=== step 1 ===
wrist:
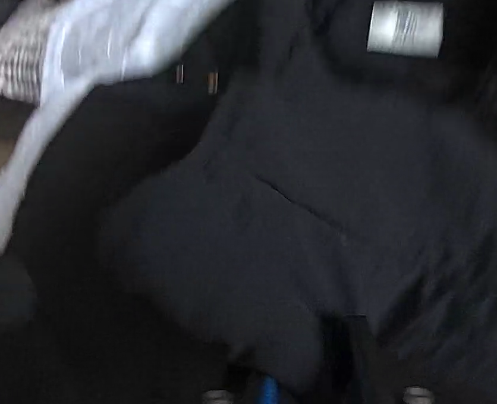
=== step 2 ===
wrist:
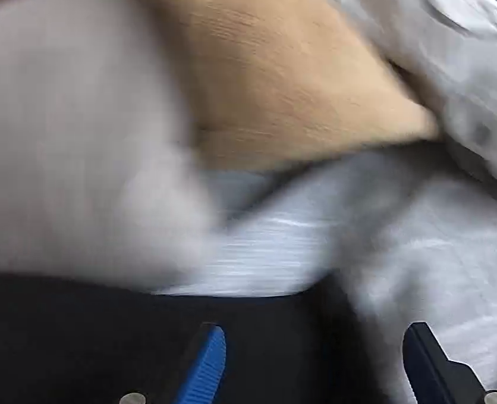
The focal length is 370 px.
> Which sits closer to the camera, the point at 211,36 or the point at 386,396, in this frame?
point at 386,396
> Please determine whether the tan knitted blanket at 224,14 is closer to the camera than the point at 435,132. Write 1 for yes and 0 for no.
1
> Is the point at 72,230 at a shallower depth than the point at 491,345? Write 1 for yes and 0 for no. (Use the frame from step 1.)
0
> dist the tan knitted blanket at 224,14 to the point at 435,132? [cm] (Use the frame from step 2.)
17.4
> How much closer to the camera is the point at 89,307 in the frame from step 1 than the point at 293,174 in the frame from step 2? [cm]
12.3
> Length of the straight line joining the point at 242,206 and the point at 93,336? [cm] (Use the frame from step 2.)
14.6
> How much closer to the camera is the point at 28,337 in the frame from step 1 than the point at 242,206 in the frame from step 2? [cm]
8.5
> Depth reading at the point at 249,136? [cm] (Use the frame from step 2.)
21.2
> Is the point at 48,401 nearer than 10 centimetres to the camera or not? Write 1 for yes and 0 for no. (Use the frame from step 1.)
0
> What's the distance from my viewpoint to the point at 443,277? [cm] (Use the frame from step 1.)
12.8
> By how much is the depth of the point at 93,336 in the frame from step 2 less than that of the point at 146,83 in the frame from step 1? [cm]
7.3
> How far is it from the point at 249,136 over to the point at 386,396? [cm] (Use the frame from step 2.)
16.0
